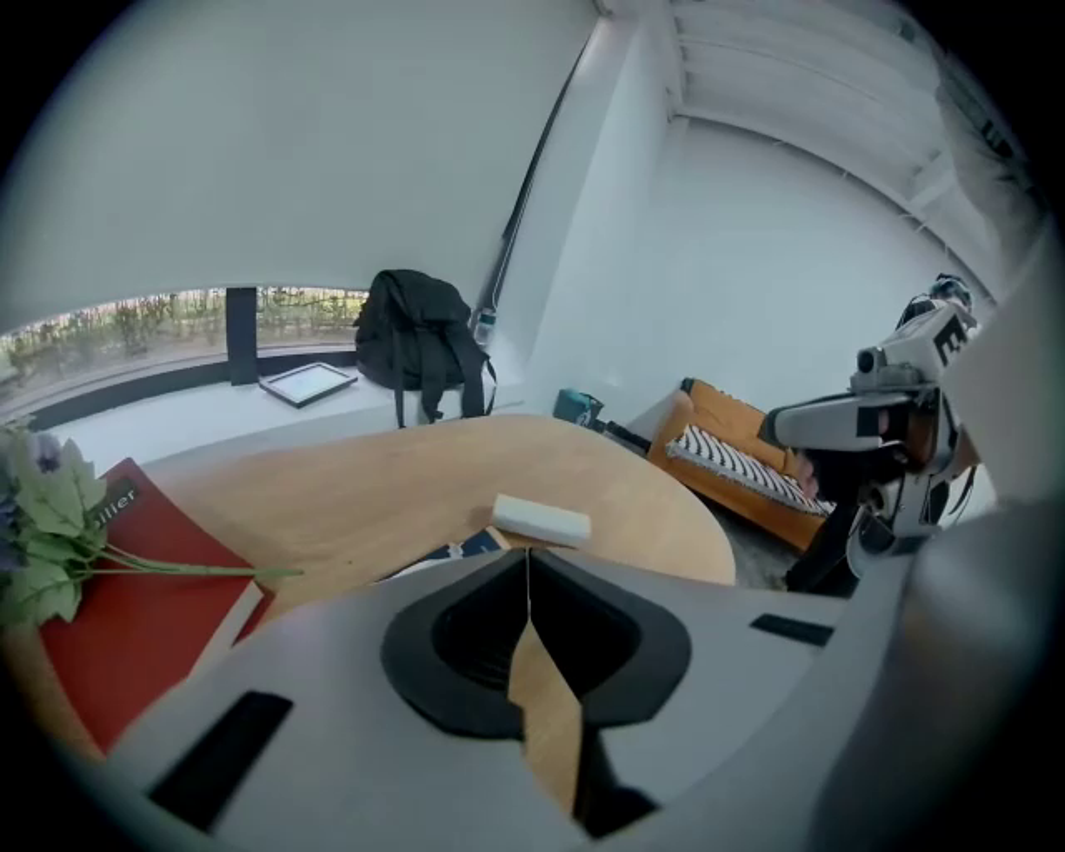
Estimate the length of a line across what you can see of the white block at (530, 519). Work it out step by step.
True size ≈ 9.8 cm
Edge pixels: (493, 511), (590, 534)
Size in pixels = √((590 - 493)² + (534 - 511)²) = 100 px
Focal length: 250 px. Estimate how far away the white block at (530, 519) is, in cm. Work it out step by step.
Distance from the camera = focal length · true size / size in pixels = 250 · 9.8 / 100 = 24.5 cm
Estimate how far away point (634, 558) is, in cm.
25.7
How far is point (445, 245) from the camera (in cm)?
71.4
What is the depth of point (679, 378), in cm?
158.8
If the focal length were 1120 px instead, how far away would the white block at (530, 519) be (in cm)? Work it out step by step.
Distance from the camera = focal length · true size / size in pixels = 1120 · 9.8 / 100 = 109.8 cm
